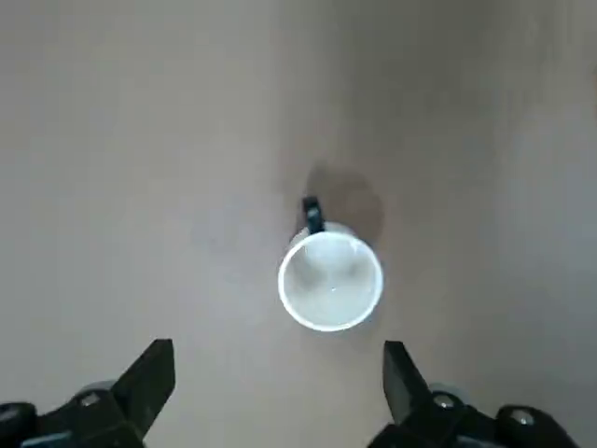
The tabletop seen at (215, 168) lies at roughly 39.6 cm from the camera.
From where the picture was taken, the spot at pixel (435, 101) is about 38.2 cm away.
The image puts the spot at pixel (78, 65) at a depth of 37.7 cm.
